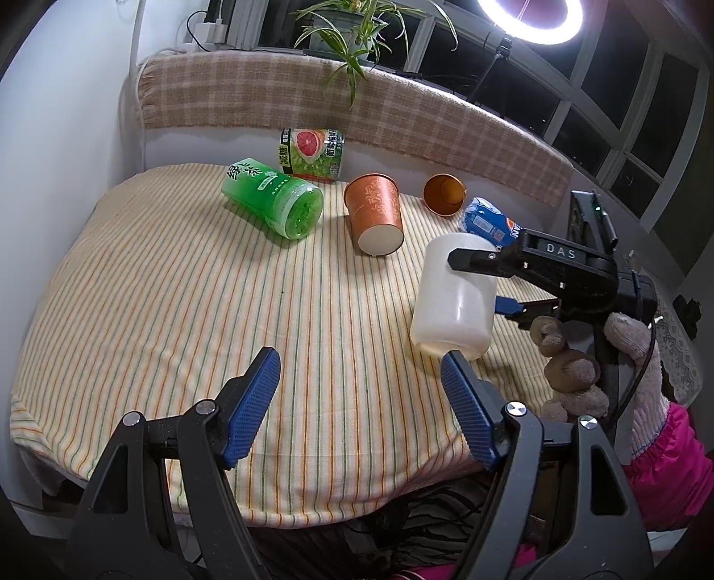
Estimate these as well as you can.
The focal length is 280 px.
> Could you tell me how far apart the green bottle at column 288, row 204 and the orange paper cup at column 373, row 194 really are? Give it in cm. No need to be exact. Spell it out.
Ten centimetres.
> Compared to 3 centimetres, is the orange paper cup at column 373, row 194 wider? True or false?
True.
> Quick one: depth of the green bottle? Give it in cm. No need to be exact. Spell it out.
Twenty-five centimetres.
> Distance from the plain white cup at column 454, row 307 to the grapefruit can at column 311, row 154? Give it in cm. No need to be exact. Spell it out.
Thirty centimetres.
